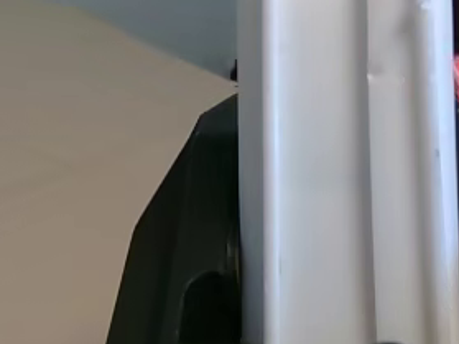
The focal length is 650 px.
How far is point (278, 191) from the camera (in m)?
0.084
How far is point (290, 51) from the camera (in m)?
0.086
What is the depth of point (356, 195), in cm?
8.3
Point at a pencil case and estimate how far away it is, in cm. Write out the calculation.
Position in the image: (352, 135)
Opposite edges: (239, 134), (453, 127)
Span in the image = sqrt((453 - 239)**2 + (134 - 127)**2) = 214 px
True span ~ 2.8 cm
Depth = focal length * true span / span in the image = 650 * 2.8 / 214 = 8.5 cm
